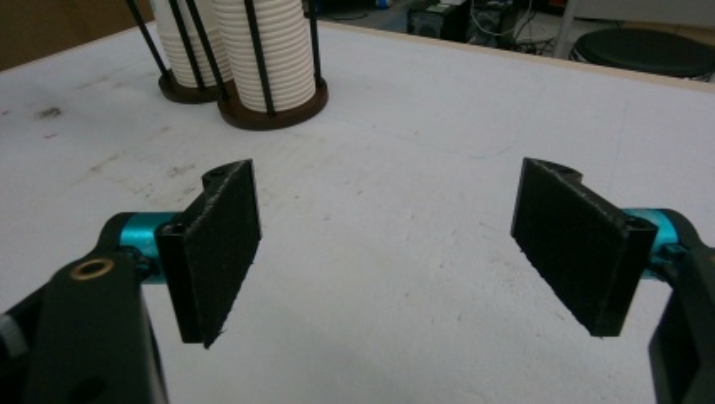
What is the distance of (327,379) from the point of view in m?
0.167

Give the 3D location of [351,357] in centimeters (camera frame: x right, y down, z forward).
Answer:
(-0.3, 7.4, 17.3)

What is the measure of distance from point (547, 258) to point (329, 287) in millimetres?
129

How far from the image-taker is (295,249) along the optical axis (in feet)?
0.737

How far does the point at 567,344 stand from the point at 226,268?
0.537 feet

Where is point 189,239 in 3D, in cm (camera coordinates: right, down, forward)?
(-3.3, 0.7, 7.1)

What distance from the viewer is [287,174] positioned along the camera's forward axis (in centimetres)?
28.1

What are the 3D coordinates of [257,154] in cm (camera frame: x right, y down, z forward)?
(-8.3, -3.9, 30.3)

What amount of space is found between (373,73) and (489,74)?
124 millimetres

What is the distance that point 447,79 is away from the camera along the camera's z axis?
0.383 metres

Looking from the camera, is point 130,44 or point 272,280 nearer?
point 272,280

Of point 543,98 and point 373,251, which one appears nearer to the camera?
point 373,251

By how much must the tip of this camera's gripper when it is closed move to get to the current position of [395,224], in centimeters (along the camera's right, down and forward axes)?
(1.6, 0.8, 12.2)

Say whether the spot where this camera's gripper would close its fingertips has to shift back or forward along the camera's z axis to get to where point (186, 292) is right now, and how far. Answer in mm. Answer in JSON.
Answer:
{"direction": "back", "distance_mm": 40}

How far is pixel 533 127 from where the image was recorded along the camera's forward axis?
30.9cm

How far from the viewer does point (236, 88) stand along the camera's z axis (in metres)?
0.339

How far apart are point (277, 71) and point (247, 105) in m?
0.048

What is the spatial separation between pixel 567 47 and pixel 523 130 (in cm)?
172.2

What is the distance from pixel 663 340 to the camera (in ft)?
0.225

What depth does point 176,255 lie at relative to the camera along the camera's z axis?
0.070 meters

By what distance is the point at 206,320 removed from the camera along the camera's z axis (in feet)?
0.253

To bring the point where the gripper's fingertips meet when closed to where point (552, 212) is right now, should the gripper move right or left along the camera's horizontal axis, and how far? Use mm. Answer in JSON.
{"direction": "right", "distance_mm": 42}

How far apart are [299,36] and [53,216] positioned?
23.1 centimetres

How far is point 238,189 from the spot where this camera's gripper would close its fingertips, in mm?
44

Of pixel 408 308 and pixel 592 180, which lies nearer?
pixel 408 308

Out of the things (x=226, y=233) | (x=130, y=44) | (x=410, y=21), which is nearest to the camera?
(x=226, y=233)

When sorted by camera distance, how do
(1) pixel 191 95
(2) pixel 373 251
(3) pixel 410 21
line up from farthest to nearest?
1. (3) pixel 410 21
2. (1) pixel 191 95
3. (2) pixel 373 251
